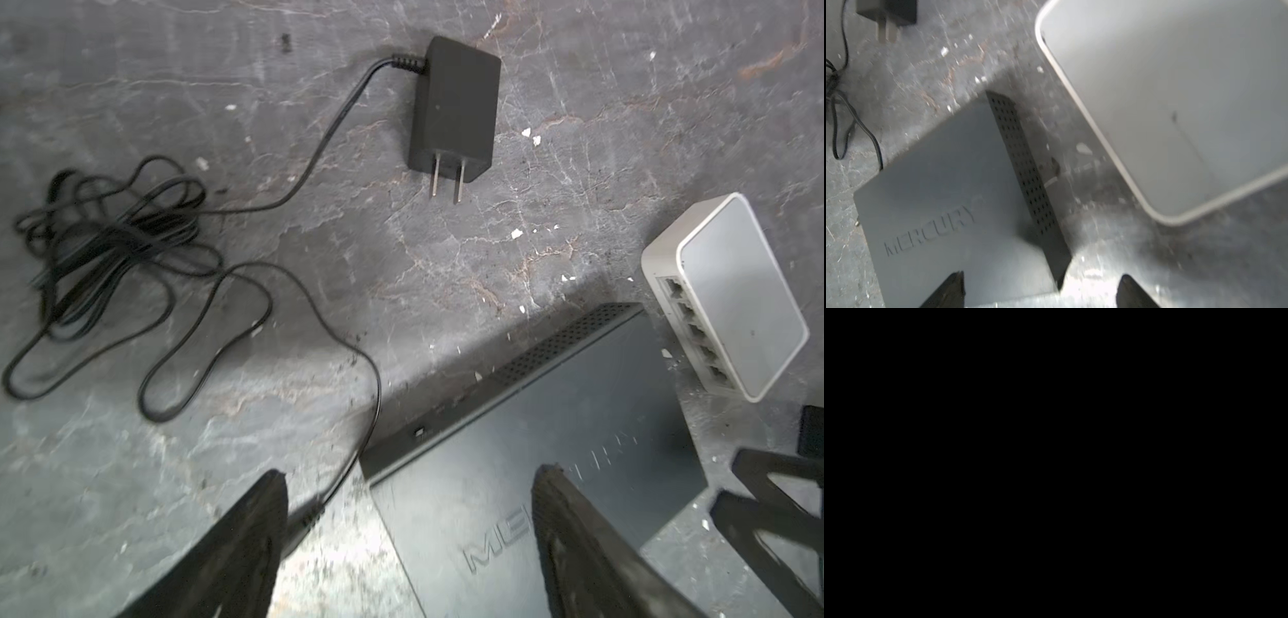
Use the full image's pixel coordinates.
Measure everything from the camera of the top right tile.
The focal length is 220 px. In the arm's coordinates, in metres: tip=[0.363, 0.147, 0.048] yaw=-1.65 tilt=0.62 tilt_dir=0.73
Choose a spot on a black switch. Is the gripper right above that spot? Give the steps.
Black switch: pixel (951, 193)
Spot straight below the gripper: (1050, 269)
Offset right in the image ≈ -0.064 m
Offset up in the image ≈ 0.030 m
Image right, in the arm's axes = (cos(yaw), sin(yaw)) = (cos(-1.65), sin(-1.65)) = (-0.079, -0.997)
Image up, in the arm's axes = (-sin(yaw), cos(yaw)) = (0.997, -0.079)
Move = offset right × image right + offset up × image up = -0.064 × (-0.079, -0.997) + 0.030 × (0.997, -0.079) = (0.035, 0.061) m
Target = tip + move = (0.363, 0.147) + (0.035, 0.061) = (0.398, 0.208) m
Distance to move = √(0.035² + 0.061²) = 0.070 m
Lined up (within 0.02 m)? 0.070 ≥ 0.02, so no
